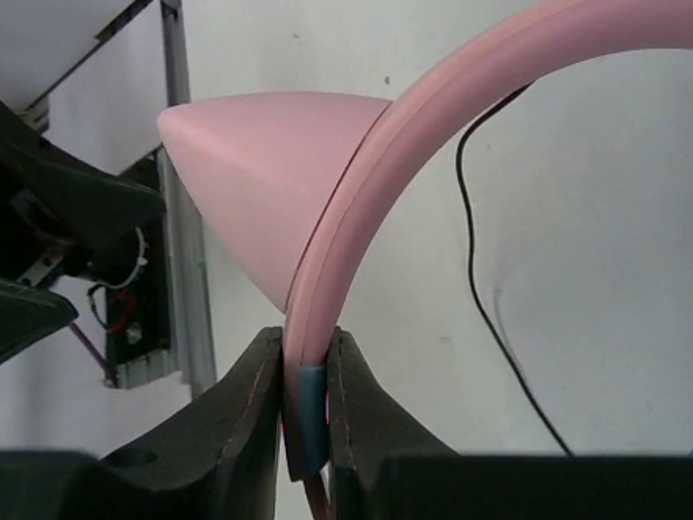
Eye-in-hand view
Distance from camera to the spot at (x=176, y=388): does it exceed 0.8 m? No
